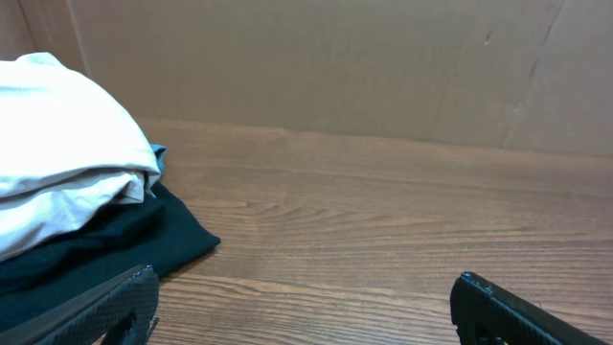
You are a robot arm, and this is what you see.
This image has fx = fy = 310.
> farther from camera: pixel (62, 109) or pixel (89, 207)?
Pixel (62, 109).
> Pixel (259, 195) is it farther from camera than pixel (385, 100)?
No.
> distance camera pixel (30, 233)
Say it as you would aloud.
Eight inches.
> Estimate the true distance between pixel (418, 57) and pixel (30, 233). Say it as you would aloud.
Twenty-two inches.
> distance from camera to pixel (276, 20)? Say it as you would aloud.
Twenty-one inches.
